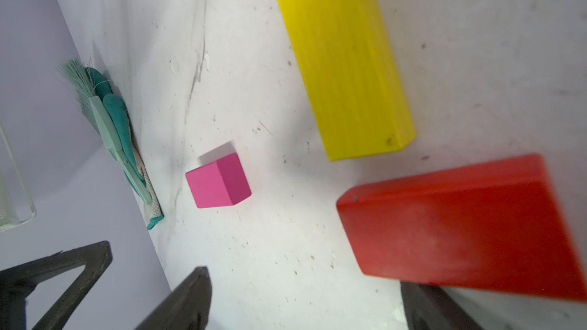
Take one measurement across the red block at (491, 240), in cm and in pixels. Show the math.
True span ~ 6.1 cm
Endpoints: (359, 265), (565, 227)
Apparent span = sqrt((565 - 359)**2 + (265 - 227)**2) = 209 px
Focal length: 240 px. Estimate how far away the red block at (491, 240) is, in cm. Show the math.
Distance from the camera = focal length * true span / apparent span = 240 * 6.1 / 209 = 7.0 cm
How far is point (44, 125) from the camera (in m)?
0.41
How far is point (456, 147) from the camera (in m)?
0.07
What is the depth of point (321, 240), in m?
0.13
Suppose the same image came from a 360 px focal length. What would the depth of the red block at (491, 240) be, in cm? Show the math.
Distance from the camera = focal length * true span / apparent span = 360 * 6.1 / 209 = 10.5 cm
